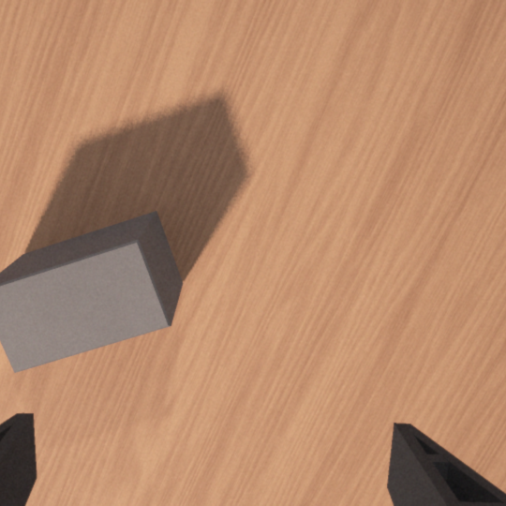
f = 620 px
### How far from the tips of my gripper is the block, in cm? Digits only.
9

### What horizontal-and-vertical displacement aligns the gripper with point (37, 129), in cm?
left by 7 / up by 6

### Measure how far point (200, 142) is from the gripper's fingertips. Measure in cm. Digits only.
13

